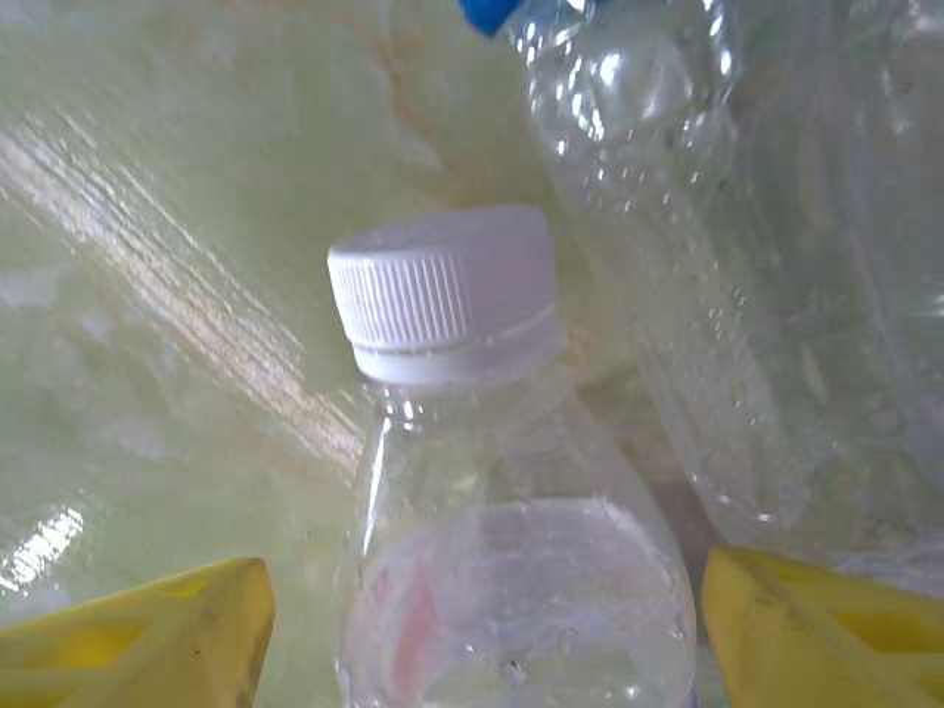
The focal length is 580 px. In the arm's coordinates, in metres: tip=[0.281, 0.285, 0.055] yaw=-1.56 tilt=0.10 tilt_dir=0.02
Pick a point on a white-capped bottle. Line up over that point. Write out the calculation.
White-capped bottle: pixel (512, 571)
Going straight down, the gripper lands at: (486, 580)
Gap right in the image: about 0.004 m
Gap up in the image: about 0.003 m
Image right, in the arm's axes = (cos(yaw), sin(yaw)) = (cos(-1.56), sin(-1.56)) = (0.011, -1.000)
Image up, in the arm's axes = (-sin(yaw), cos(yaw)) = (1.000, 0.011)
Move = gap right * image right + gap up * image up = 0.004 * (0.011, -1.000) + 0.003 * (1.000, 0.011) = (0.003, -0.004) m
New position = tip + move = (0.281, 0.285) + (0.003, -0.004) = (0.284, 0.281) m
Distance to move = sqrt(0.003^2 + (-0.004)^2) = 0.005 m
Already lined up (within 0.02 m)? 0.005 < 0.02, so yes
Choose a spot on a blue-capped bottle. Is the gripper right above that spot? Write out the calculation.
Blue-capped bottle: pixel (745, 151)
Going straight down, the gripper lands at: (486, 580)
Gap right in the image: about 0.053 m
Gap up in the image: about 0.064 m
Image right, in the arm's axes = (cos(yaw), sin(yaw)) = (cos(-1.56), sin(-1.56)) = (0.011, -1.000)
Image up, in the arm's axes = (-sin(yaw), cos(yaw)) = (1.000, 0.011)
Move = gap right * image right + gap up * image up = 0.053 * (0.011, -1.000) + 0.064 * (1.000, 0.011) = (0.065, -0.052) m
New position = tip + move = (0.281, 0.285) + (0.065, -0.052) = (0.346, 0.233) m
Distance to move = sqrt(0.065^2 + (-0.052)^2) = 0.083 m
Lined up (within 0.02 m)? 0.083 >= 0.02, so no
